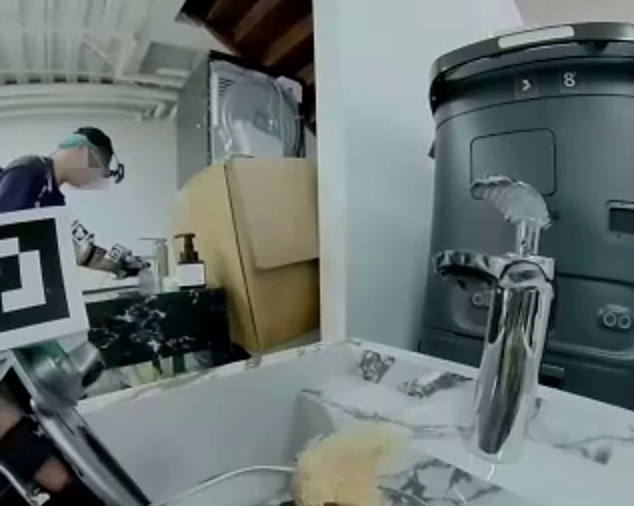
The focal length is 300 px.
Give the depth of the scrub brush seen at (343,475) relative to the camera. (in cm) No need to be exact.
around 9 cm

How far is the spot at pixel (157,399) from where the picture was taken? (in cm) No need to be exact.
around 20 cm

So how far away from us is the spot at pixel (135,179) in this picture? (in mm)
around 3212 mm

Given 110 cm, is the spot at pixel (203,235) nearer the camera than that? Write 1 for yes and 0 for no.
1

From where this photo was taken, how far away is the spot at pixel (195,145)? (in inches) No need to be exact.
around 67 in

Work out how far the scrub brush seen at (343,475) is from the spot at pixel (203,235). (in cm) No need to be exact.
around 82 cm

